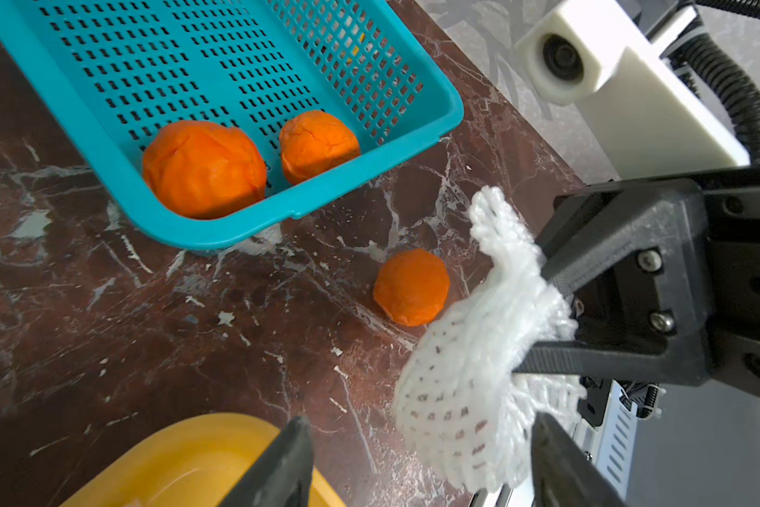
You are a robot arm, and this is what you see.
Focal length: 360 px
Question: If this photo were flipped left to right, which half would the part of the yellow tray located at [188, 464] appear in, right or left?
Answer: right

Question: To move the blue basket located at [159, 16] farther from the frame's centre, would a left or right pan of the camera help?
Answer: right

